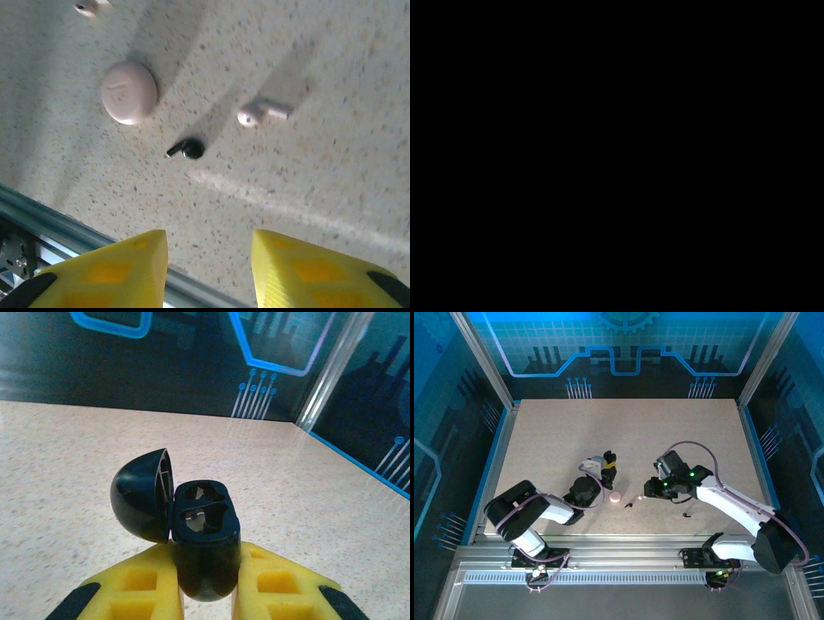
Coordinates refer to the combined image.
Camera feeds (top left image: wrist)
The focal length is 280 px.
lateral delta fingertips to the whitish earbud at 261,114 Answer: Right by 3.5 centimetres
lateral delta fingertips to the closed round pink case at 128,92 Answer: Left by 5.8 centimetres
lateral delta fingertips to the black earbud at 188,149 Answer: Left by 1.4 centimetres
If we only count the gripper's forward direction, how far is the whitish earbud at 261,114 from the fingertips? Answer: 10.2 centimetres
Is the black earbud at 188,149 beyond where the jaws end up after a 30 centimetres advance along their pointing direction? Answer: No
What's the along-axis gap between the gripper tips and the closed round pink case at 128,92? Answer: 13.4 centimetres
